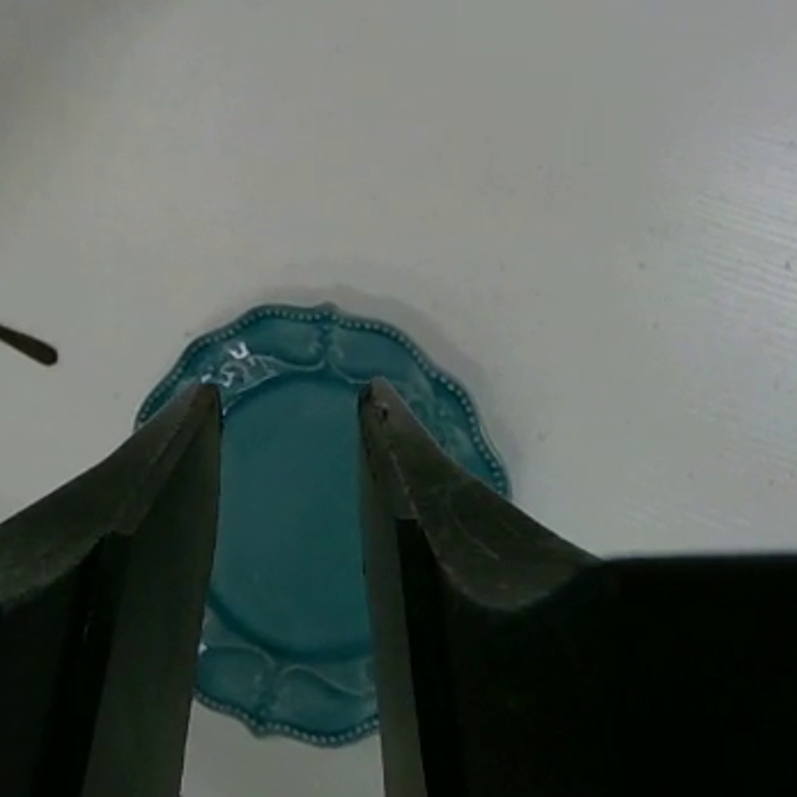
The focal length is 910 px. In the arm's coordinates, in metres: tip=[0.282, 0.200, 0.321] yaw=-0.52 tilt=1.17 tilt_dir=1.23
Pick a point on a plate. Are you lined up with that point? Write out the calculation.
Plate: pixel (285, 664)
Where the gripper would land if lowered straight down: (560, 471)
Error right in the image ≈ -0.134 m
Error up in the image ≈ -0.087 m
Image right, in the arm's axes = (cos(yaw), sin(yaw)) = (cos(-0.52), sin(-0.52)) = (0.868, -0.497)
Image up, in the arm's axes = (-sin(yaw), cos(yaw)) = (0.497, 0.868)
Move = error right × image right + error up × image up = -0.134 × (0.868, -0.497) + (-0.087) × (0.497, 0.868) = (-0.160, -0.009) m
Goal = tip + move = (0.282, 0.200) + (-0.160, -0.009) = (0.122, 0.191) m
Length of the move = √((-0.160)² + (-0.009)²) = 0.160 m
Lined up (within 0.02 m)? 0.160 ≥ 0.02, so no
